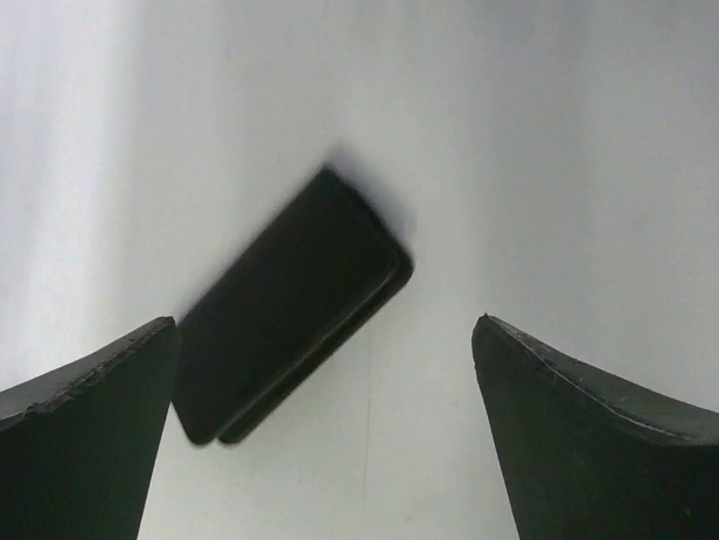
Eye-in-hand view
Which is farther away in this picture, pixel (x=2, y=268) or pixel (x=264, y=77)? Answer: pixel (x=2, y=268)
Give me the range from the camera to pixel (x=340, y=109). Measure in cm. Answer: 37.9
Depth to pixel (x=114, y=170), please. Measure in cm. Answer: 50.6
What's the camera depth reading for pixel (x=470, y=22)? Measure in cm. Answer: 33.7
If you stretched a string from pixel (x=195, y=369) straight to pixel (x=2, y=268), how long would it be? Measure in cm. Answer: 38.9
What's the range from the camera to pixel (x=49, y=48)? Measure in cm. Answer: 60.0
From the camera, how far is pixel (x=195, y=369)? Measure in cm. Answer: 38.9
For the log: distance between pixel (x=49, y=48) and pixel (x=340, y=109)? Measure in cm. Answer: 46.1
